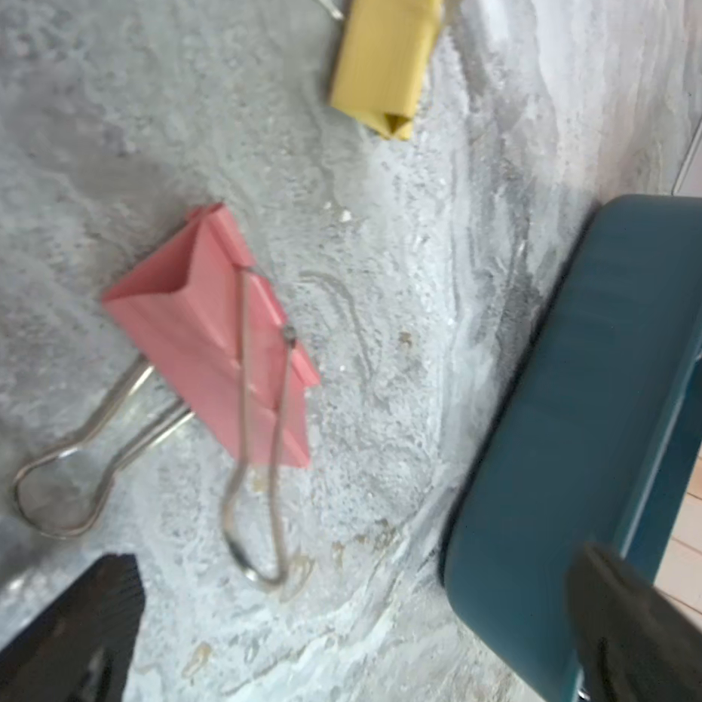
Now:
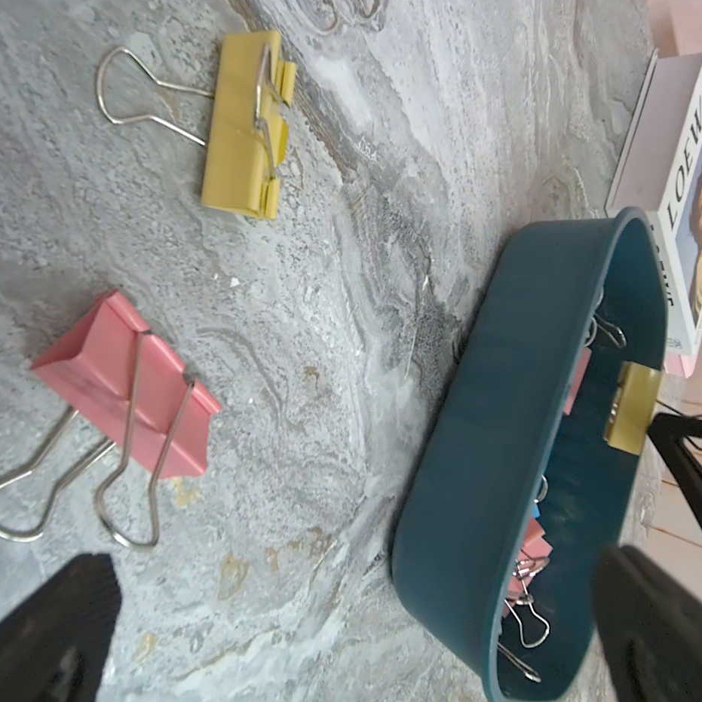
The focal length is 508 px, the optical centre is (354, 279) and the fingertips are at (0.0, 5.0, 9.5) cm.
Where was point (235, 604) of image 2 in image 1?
[295, 606]
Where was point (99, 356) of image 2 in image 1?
[203, 296]
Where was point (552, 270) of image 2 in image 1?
[662, 249]
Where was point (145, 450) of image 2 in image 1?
[229, 422]
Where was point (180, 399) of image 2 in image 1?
[282, 363]
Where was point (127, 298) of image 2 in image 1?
[230, 217]
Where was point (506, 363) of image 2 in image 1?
[596, 347]
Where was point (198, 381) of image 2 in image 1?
[296, 340]
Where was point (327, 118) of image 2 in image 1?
[466, 22]
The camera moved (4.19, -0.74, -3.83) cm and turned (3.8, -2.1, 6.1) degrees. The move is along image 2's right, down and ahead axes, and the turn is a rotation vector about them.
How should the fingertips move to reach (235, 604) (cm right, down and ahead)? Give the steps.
Same point in image 1: (295, 606)
Lens distortion: small
Without the rotation = (295, 606) rotated by (-3.8, 2.1, -6.1) degrees = (350, 659)
Disparity in x = 350 - 235 = 115 px
Pixels from centre = 350 - 354 = -4 px
Depth = (focal length × move right - pixels from centre × move ahead) / disparity = (508 × 4.19 - (-4) × (-3.83)) / 115 = (2128.52 - 15.32) / 115 = 2113.2 / 115 = 18.4 cm
Right of the camera ≈ -4.3 cm
Down from the camera ≈ 11.0 cm
Offset = (right, down, depth) - fingertips = (-4.3, 11.0, 18.4) - (0.0, 5.0, 9.5) = (-4.3, 6.0, 8.9) cm
Would the fingertips close on that exact spot? no
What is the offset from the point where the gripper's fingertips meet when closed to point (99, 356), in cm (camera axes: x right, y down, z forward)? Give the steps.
Same point in image 1: (203, 296)
Lens distortion: small
Without the rotation = (203, 296) rotated by (-3.8, 2.1, -6.1) degrees = (227, 344)
Disparity in x = 227 - 99 = 128 px
Pixels from centre = 227 - 354 = -127 px
Depth = (focal length × move right - pixels from centre × move ahead) / disparity = (508 × 4.19 - (-127) × (-3.83)) / 128 = (2128.52 - 486.41) / 128 = 1642.11 / 128 = 12.8 cm
Right of the camera = (x - centre x) × depth / focal length = (99 - 354) × 12.8 / 508 = -6.4 cm
Down from the camera = (y - centre y) × depth / focal length = (356 - 279) × 12.8 / 508 = 1.9 cm
Offset = (right, down, depth) - fingertips = (-6.4, 1.9, 12.8) - (0.0, 5.0, 9.5) = (-6.4, -3.1, 3.3) cm
Would the fingertips close on that exact spot? no
